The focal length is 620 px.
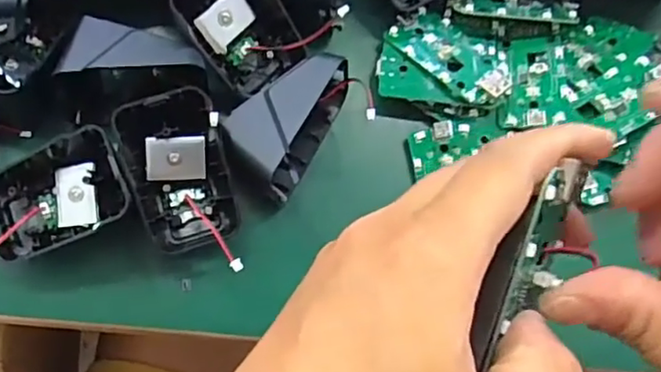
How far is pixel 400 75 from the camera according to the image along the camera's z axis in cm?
31.6

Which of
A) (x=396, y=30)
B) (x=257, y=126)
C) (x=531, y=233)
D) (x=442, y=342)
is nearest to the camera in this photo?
(x=442, y=342)

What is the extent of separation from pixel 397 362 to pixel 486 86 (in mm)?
202

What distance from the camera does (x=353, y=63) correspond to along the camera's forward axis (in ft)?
1.094

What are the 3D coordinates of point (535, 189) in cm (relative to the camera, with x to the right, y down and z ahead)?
(5.2, 0.1, 16.9)

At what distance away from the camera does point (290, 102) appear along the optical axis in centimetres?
27.5

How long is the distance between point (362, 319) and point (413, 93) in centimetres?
19.0

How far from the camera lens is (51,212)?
274 mm

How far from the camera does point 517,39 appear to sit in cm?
33.9

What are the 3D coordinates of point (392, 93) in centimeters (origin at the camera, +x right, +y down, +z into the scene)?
(2.9, -4.5, 31.4)

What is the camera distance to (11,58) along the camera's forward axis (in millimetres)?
280

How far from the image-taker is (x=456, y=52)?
32.2 centimetres

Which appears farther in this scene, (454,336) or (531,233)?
(531,233)

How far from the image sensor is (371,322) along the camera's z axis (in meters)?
0.143

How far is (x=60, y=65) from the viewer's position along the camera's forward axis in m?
0.261

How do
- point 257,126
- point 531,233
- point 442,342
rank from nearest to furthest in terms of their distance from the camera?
point 442,342 < point 531,233 < point 257,126

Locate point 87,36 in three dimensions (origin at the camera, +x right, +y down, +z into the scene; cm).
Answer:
(-11.0, -6.8, 27.4)

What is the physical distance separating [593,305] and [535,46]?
7.64 inches

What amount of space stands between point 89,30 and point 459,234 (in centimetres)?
20.6

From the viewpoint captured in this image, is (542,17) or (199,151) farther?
(542,17)

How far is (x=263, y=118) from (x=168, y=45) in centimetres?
5.6

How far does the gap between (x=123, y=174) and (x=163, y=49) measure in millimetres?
61

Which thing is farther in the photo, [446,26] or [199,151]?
[446,26]
